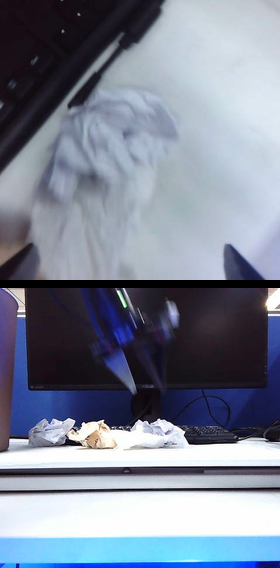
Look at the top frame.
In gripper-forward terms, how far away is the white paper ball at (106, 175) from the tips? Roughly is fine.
Looks like 0.10 meters.

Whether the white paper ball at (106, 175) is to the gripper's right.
no

